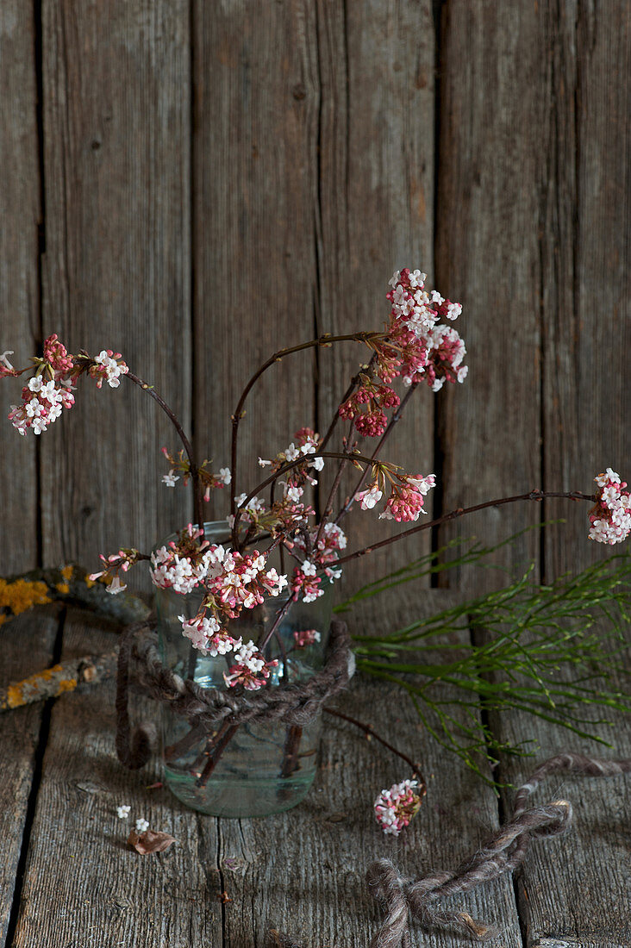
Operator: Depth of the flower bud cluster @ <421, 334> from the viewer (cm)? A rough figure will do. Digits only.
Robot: 74
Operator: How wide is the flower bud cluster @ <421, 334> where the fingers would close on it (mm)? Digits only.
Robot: 45
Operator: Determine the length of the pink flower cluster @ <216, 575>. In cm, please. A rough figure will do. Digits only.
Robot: 7
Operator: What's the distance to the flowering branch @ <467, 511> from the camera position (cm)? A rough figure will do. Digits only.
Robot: 77
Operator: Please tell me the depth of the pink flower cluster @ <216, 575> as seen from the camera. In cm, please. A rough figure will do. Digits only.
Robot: 73
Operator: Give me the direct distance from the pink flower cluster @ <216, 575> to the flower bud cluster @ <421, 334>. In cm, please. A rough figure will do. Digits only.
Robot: 17
